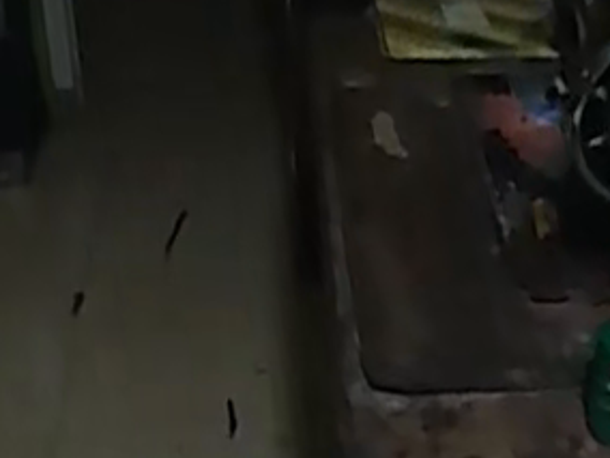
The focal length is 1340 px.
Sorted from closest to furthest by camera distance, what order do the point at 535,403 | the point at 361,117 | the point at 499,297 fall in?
the point at 535,403 < the point at 499,297 < the point at 361,117

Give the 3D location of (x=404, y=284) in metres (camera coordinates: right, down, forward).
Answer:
(0.070, 0.039, 0.934)

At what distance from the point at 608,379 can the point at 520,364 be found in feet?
0.288

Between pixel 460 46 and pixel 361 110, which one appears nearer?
pixel 361 110

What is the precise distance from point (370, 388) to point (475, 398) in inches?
2.75

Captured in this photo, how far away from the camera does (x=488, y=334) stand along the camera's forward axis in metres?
0.905

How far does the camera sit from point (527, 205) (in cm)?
99.7

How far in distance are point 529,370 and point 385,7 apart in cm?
59.2

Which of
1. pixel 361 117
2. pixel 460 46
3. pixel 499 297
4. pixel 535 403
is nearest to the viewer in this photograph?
pixel 535 403

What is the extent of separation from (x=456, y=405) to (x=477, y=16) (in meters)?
0.578

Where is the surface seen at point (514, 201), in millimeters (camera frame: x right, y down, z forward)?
(158, -21, 1003)

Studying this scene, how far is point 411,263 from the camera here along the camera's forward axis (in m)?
0.959

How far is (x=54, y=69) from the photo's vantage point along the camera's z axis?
8.052 ft

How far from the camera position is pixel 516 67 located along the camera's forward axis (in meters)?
1.223

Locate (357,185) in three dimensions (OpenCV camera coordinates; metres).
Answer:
(0.044, -0.035, 1.100)

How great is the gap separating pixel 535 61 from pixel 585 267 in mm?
354

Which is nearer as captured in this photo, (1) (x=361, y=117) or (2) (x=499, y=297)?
(2) (x=499, y=297)

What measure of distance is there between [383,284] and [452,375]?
9.7cm

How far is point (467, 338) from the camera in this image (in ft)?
2.959

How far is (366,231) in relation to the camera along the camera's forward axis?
3.272 ft

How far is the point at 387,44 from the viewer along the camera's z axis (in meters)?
1.347

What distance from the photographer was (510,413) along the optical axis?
0.843 meters
